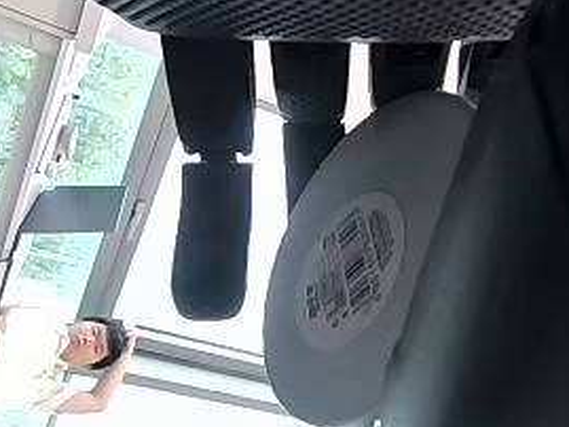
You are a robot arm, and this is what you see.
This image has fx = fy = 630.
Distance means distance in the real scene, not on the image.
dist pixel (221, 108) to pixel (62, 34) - 1522 mm
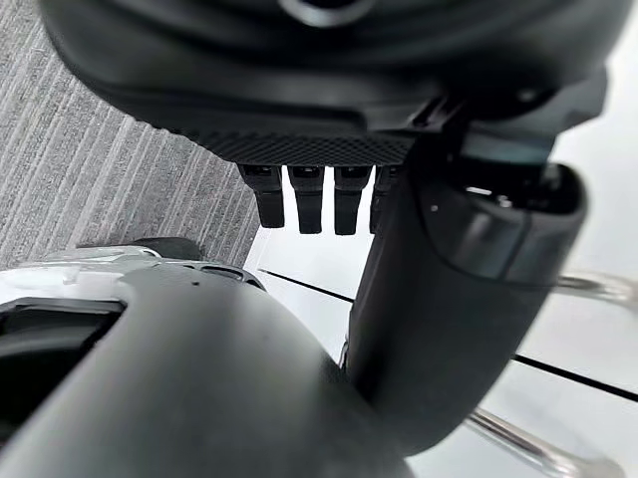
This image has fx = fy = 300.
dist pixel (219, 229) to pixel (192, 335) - 597 mm
